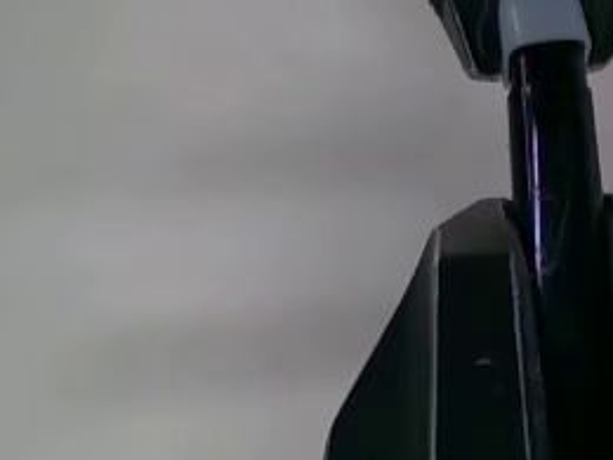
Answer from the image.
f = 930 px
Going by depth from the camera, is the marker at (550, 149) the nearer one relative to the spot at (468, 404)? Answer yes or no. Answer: no
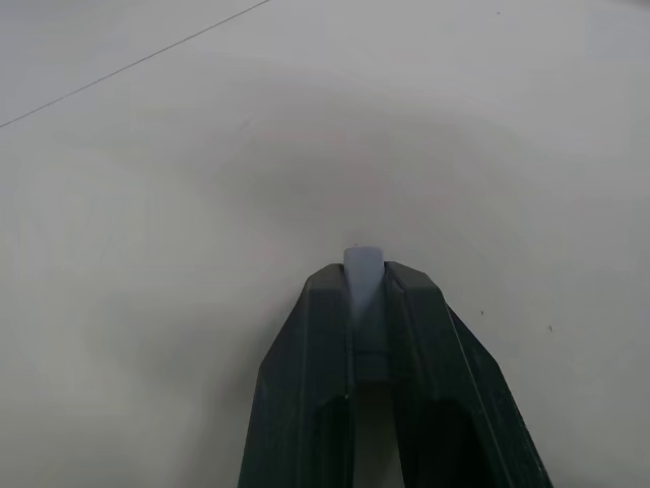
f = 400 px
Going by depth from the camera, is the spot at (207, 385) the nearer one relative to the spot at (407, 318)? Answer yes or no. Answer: no
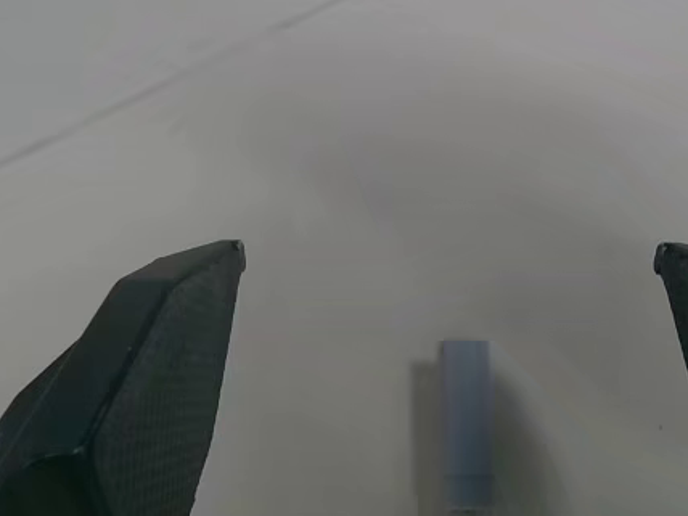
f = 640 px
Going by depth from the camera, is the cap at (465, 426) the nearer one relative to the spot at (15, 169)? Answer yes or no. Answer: yes
